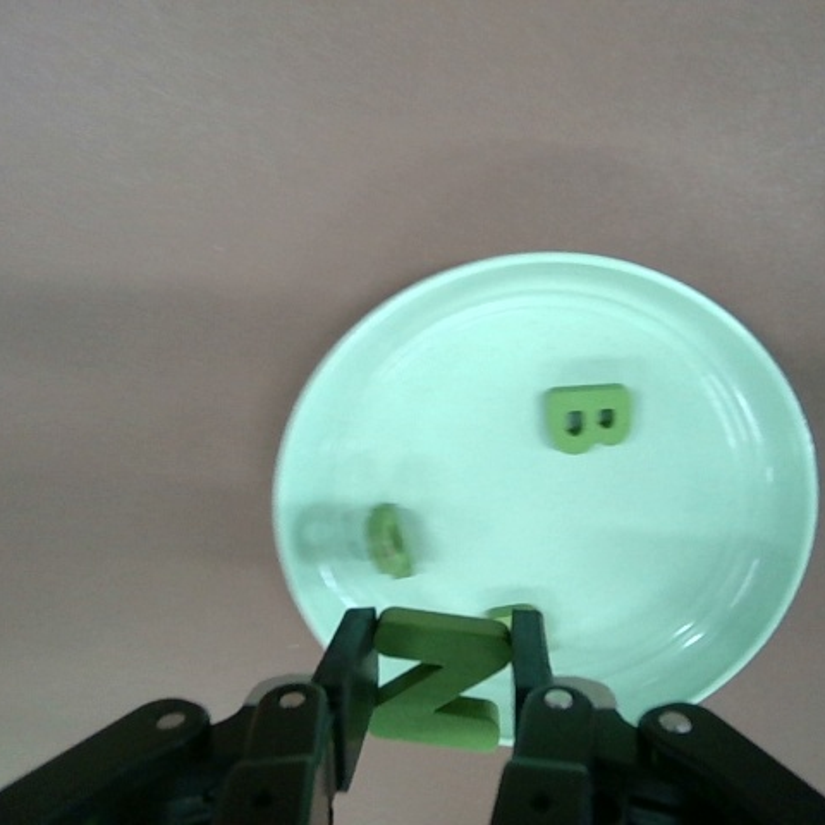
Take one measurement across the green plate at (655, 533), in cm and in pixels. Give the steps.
Real size ≈ 19.1 cm
Opposite edges: (298, 405), (812, 538)
Size in the image = √((812 - 298)² + (538 - 405)²) = 531 px
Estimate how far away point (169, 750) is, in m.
0.103
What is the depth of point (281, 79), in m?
0.229
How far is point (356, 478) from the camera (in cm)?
26.4
